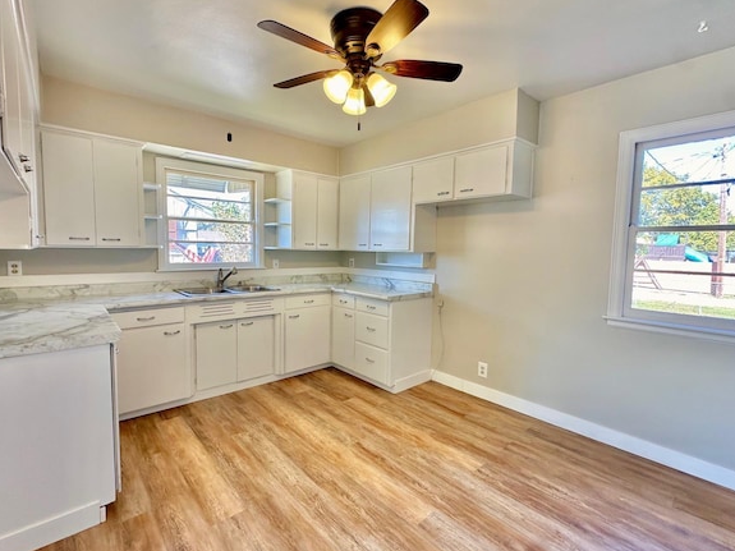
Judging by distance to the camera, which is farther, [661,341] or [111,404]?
[661,341]

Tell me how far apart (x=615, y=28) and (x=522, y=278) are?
1.74 m

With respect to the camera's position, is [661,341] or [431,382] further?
[431,382]

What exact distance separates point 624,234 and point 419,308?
5.75 feet

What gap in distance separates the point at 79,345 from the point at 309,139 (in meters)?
3.21

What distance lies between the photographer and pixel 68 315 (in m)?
2.09

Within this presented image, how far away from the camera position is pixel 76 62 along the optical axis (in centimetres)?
238

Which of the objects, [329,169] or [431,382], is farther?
[329,169]

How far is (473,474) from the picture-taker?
2260 mm

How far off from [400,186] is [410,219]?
0.36 meters

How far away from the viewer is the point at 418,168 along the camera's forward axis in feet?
11.3

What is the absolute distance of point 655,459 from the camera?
97.1 inches

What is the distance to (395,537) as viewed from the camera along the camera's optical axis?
5.77 feet

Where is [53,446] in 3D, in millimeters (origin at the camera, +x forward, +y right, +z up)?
(1620, -1452, -790)

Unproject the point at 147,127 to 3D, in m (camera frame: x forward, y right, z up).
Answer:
(3.03, -1.89, 1.28)

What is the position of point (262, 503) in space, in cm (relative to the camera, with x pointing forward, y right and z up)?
(195, -57, -124)

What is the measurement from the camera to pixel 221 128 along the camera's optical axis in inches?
136

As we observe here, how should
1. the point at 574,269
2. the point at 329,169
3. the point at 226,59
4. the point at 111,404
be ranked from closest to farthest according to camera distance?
the point at 111,404
the point at 226,59
the point at 574,269
the point at 329,169

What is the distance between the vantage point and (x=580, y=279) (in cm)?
278

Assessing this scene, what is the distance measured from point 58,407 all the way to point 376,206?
3.03m

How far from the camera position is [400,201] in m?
3.61

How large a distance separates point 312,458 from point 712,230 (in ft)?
9.56

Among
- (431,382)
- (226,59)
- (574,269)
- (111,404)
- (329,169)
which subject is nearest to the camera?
(111,404)
